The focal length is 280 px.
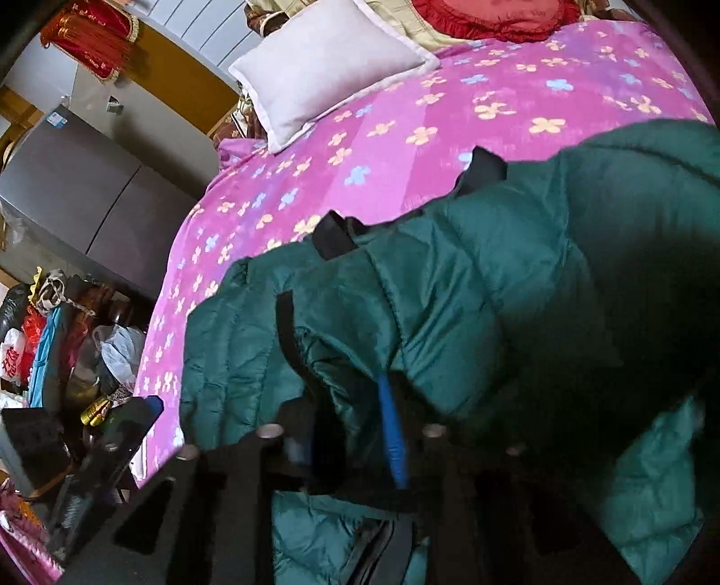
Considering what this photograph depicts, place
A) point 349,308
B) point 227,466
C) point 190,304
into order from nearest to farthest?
point 227,466 < point 349,308 < point 190,304

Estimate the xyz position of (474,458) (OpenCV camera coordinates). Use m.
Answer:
(0.035, 0.041, 0.061)

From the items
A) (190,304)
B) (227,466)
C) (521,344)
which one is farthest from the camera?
(190,304)

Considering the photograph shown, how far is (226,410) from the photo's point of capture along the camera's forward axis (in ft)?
0.589

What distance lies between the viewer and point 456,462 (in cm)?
6.0

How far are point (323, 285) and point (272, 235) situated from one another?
0.829 ft

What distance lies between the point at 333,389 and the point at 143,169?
58.01 inches

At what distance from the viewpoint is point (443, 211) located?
13.8cm

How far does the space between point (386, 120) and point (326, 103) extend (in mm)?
224

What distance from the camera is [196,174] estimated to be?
1345 millimetres

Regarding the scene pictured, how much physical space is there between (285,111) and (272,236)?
352 mm

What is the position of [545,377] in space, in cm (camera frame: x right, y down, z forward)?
(8.3, 2.9, 9.1)

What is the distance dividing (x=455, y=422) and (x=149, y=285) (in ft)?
4.332

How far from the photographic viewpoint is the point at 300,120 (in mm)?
484

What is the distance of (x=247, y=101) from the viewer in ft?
2.084

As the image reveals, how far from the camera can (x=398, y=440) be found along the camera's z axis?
7.3 cm

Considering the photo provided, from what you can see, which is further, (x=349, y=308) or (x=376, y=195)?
(x=376, y=195)

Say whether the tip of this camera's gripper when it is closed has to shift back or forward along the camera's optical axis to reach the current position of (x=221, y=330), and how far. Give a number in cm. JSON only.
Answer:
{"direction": "forward", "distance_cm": 9.2}

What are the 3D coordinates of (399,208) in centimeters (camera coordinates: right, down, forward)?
(4.8, -9.2, 24.0)

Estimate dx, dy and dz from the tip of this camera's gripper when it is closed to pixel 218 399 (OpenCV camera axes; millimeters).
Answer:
(-103, 37, 64)

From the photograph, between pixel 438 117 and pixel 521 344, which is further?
pixel 438 117

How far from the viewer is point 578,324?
0.284ft

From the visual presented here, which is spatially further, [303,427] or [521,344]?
[521,344]

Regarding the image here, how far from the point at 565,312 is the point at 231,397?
209 millimetres

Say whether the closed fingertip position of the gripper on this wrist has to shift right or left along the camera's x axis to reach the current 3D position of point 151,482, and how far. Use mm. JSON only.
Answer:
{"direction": "left", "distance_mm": 52}

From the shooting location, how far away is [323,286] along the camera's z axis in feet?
0.456

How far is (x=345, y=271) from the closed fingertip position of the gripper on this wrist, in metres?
0.056
